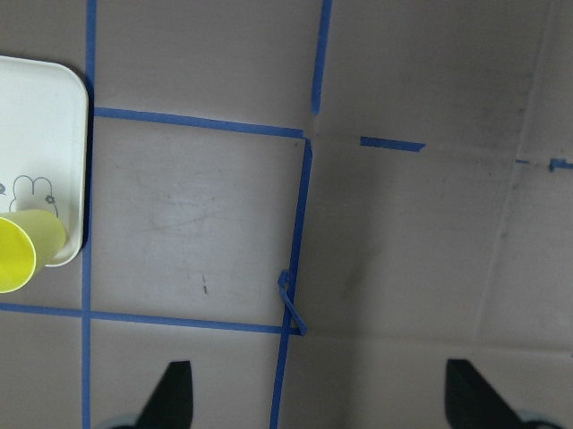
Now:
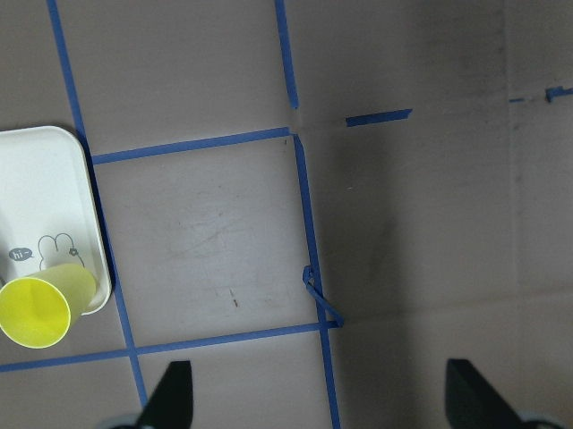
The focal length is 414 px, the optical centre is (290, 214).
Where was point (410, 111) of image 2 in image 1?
[423, 146]
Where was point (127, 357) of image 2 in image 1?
[79, 319]
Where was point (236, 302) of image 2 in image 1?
[206, 289]
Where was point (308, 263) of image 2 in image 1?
[287, 267]
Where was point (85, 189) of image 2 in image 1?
[79, 139]
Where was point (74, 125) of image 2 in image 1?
[85, 70]
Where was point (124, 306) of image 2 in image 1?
[90, 266]
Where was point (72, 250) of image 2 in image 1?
[48, 197]
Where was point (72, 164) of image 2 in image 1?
[72, 109]
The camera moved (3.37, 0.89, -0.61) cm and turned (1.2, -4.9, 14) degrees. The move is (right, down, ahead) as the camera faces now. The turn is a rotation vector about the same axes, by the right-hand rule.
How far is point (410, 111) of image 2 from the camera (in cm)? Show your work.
In image 1: (423, 146)
Lens distortion: small
Corrected for the turn = (423, 146) rotated by (-1.2, 4.9, -14) degrees = (442, 118)
Parallax in x = 442 - 410 = 32 px
Pixels from centre = 442 - 290 = 152 px
Depth = (focal length * move right - pixels from centre * move ahead) / parallax = (414 * 3.37 - 152 * (-0.61)) / 32 = (1395.18 - (-92.72)) / 32 = 1487.9 / 32 = 46.5 cm
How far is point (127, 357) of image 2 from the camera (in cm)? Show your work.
In image 1: (79, 319)
Lens distortion: small
Corrected for the turn = (79, 319) rotated by (-1.2, 4.9, -14) degrees = (152, 367)
Parallax in x = 152 - 127 = 25 px
Pixels from centre = 152 - 290 = -138 px
Depth = (focal length * move right - pixels from centre * move ahead) / parallax = (414 * 3.37 - (-138) * (-0.61)) / 25 = (1395.18 - 84.18) / 25 = 1311 / 25 = 52.4 cm
